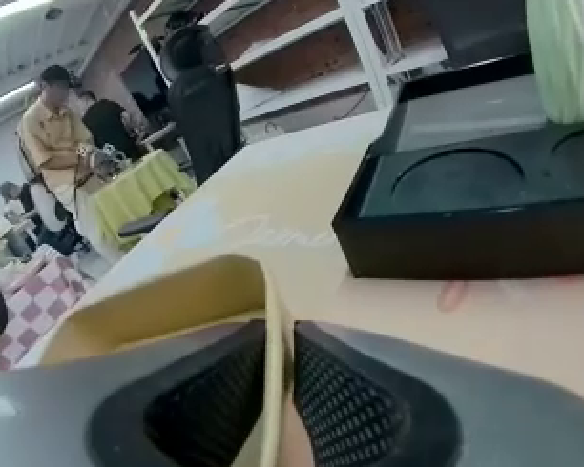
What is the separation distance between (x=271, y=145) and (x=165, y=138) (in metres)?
3.750

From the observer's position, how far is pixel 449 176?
16.9 centimetres

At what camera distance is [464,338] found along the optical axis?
12.2cm

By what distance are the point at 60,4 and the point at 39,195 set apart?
2545 millimetres

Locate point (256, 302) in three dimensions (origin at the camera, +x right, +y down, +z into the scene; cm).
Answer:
(-2.0, 4.0, 16.6)

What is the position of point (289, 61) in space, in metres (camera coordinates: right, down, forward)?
(-0.020, -1.562, 2.337)

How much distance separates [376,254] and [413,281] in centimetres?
2.7

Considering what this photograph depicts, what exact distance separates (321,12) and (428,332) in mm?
2537

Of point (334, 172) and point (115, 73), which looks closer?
point (334, 172)

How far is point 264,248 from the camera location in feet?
0.814

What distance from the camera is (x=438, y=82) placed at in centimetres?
31.7

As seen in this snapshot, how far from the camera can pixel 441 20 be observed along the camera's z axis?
0.897 meters

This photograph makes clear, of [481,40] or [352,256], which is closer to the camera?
[352,256]

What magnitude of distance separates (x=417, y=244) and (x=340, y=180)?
6.13 inches

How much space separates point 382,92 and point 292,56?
1.167m

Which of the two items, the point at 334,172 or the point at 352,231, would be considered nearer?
the point at 352,231

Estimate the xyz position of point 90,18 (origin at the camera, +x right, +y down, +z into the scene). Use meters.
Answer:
(-3.151, -3.203, 3.096)

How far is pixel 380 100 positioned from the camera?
1601 mm

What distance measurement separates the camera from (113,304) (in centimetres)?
16.8

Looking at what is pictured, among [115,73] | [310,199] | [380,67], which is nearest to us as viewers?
[310,199]

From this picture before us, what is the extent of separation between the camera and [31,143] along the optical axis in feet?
4.824

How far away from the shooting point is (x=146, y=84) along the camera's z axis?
3063 mm

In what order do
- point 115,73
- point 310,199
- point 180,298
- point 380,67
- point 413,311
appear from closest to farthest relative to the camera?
1. point 413,311
2. point 180,298
3. point 310,199
4. point 380,67
5. point 115,73
